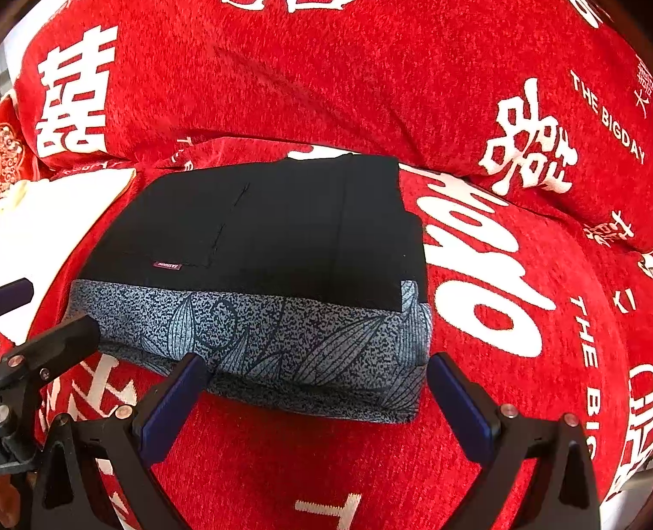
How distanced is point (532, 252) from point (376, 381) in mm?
304

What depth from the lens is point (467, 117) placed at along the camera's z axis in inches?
11.00

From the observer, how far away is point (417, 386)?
129 millimetres

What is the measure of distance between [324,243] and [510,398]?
0.192 m

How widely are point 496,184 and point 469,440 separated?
0.403 m

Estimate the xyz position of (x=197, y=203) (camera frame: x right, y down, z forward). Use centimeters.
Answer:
(-10.6, -5.2, 19.7)

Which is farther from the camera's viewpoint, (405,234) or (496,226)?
(496,226)

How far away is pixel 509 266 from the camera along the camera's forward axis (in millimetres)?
245

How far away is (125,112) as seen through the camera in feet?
1.005

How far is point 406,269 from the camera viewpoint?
0.162 meters

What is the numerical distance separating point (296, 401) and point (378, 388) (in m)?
0.059

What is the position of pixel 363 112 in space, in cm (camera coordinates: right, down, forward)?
(5.0, -20.3, 30.6)

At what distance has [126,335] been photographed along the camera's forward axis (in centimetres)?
11.6

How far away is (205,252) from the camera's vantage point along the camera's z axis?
0.159 m

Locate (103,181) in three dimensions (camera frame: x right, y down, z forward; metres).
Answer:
(-0.393, -0.157, 0.327)

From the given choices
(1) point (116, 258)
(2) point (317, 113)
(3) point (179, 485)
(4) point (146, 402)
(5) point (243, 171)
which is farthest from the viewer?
(2) point (317, 113)

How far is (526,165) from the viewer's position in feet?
0.963

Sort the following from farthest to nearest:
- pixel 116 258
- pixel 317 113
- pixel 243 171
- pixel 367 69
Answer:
pixel 317 113 → pixel 367 69 → pixel 243 171 → pixel 116 258

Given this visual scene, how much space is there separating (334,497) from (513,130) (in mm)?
453

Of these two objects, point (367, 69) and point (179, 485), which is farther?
point (367, 69)

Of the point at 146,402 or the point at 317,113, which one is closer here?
the point at 146,402

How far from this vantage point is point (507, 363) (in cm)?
17.2

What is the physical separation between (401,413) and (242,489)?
11.3 centimetres
